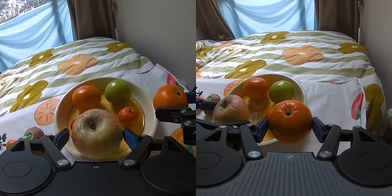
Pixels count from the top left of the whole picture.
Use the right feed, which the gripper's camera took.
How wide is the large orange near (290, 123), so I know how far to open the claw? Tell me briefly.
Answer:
Probably around 49 mm.
